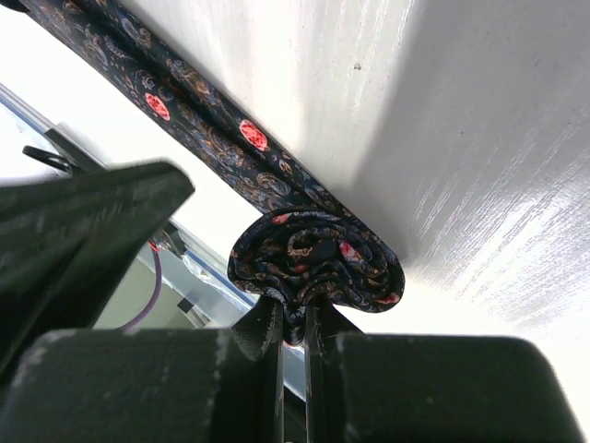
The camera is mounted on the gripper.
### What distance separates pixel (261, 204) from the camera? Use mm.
147 mm

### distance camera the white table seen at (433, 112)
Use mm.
79 mm

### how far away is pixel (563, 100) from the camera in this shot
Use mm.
61 mm

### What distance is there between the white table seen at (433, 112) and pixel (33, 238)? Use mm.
102 mm

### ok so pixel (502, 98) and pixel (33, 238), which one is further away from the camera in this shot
pixel (33, 238)

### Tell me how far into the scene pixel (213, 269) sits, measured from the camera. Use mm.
379 mm

